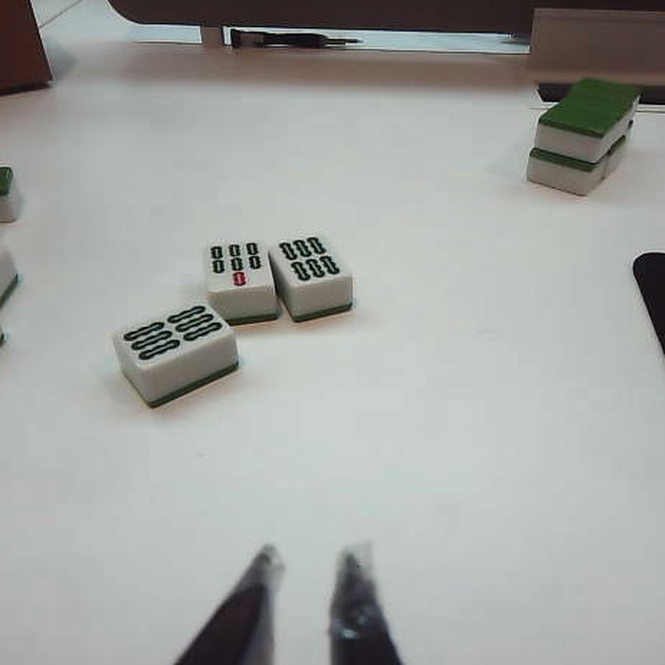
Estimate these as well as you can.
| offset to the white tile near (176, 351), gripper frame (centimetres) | 8 left / 7 down / 17 forward |
